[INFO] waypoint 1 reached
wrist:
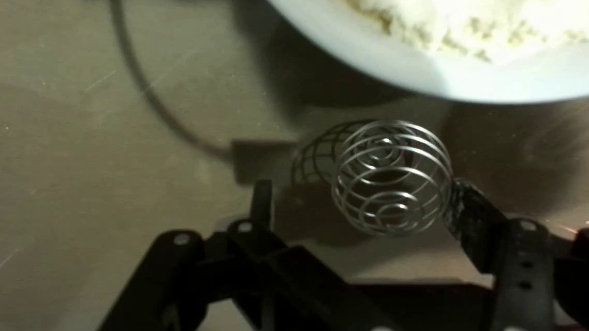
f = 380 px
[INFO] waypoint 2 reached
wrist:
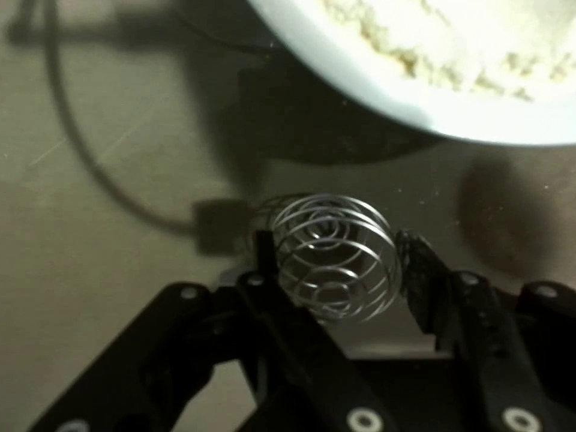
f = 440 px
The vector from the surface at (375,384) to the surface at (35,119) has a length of 0.17 m.
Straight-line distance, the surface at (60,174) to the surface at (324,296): 0.14 m.
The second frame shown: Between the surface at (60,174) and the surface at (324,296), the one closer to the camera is the surface at (60,174).
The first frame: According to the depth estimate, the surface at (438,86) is 0.10 m from the camera.
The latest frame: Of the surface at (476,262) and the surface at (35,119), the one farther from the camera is the surface at (476,262).
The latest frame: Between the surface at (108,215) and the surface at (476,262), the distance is 0.18 m.
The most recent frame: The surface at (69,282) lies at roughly 0.23 m from the camera.
